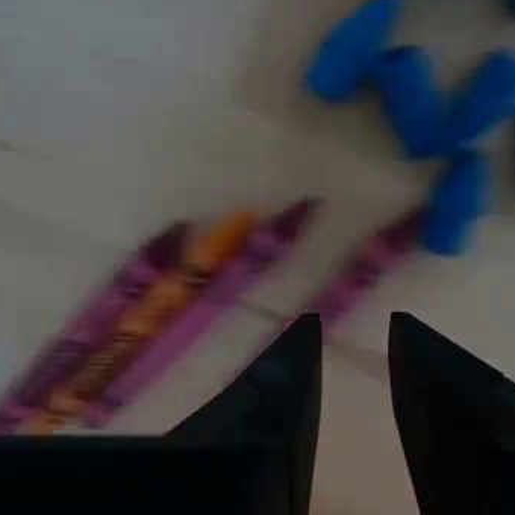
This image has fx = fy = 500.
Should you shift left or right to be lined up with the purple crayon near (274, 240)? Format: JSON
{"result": "left"}
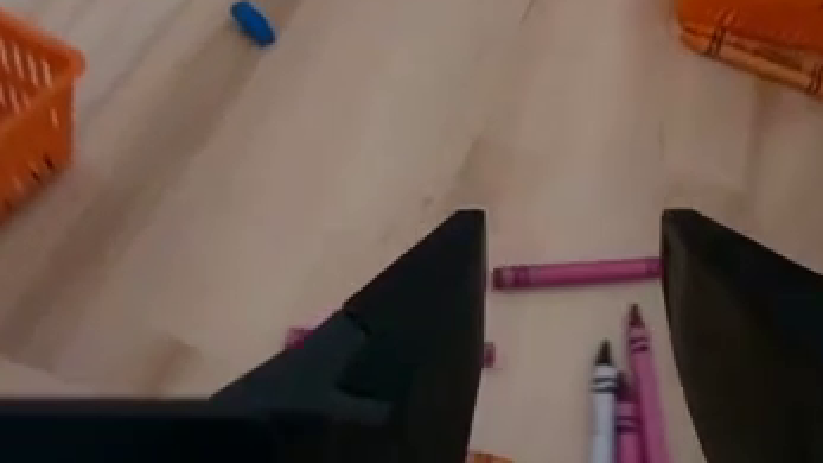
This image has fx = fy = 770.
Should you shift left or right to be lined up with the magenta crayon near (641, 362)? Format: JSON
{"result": "right"}
